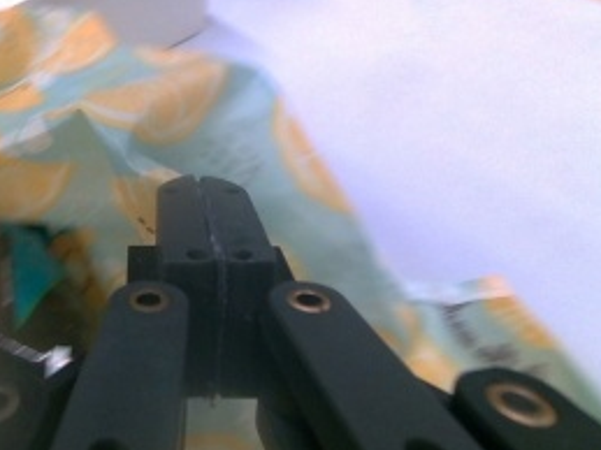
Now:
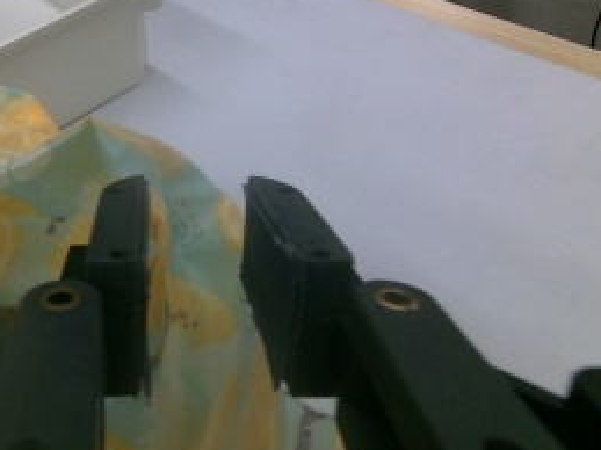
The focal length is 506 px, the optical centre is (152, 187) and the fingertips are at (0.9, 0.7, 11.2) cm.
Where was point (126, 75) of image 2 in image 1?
[187, 21]
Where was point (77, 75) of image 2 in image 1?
[137, 16]
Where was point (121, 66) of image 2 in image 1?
[182, 10]
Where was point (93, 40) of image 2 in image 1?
out of view
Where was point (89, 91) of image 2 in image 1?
[147, 35]
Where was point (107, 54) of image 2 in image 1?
out of view
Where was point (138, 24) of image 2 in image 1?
out of view
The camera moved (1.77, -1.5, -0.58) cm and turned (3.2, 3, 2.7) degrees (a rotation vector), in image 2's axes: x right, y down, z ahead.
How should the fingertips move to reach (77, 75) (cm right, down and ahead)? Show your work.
In image 1: (137, 16)
Lens distortion: small
Without the rotation = (137, 16) rotated by (-3.2, -3, -2.7) degrees = (104, 48)
Shift in x = 104 - 77 = 27 px
Pixels from centre = 104 - 152 = -48 px
Depth = (focal length * move right - pixels from centre * move ahead) / shift = (506 * 1.77 - (-48) * (-0.58)) / 27 = (895.62 - 27.84) / 27 = 867.78 / 27 = 32.1 cm
Right of the camera = (x - centre x) * depth / focal length = (77 - 152) * 32.1 / 506 = -4.8 cm
Down from the camera = (y - centre y) * depth / focal length = (75 - 187) * 32.1 / 506 = -7.1 cm
From the fingertips = (right, down, depth) - fingertips = (-4.8, -7.1, 32.1) - (0.9, 0.7, 11.2) = (-5.7, -7.8, 20.9) cm
Between the fingers? no
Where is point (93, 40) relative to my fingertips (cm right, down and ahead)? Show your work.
In image 1: out of view, so can't triangulate
Estimated depth: about 31.4 cm
Right of the camera = (x - centre x) * depth / focal length = (93 - 152) * 31.4 / 506 = -3.7 cm
Down from the camera = (y - centre y) * depth / focal length = (40 - 187) * 31.4 / 506 = -9.1 cm
From the fingertips = (right, down, depth) - fingertips = (-3.7, -9.1, 31.4) - (0.9, 0.7, 11.2) = (-4.6, -9.8, 20.2) cm
Between the fingers? no
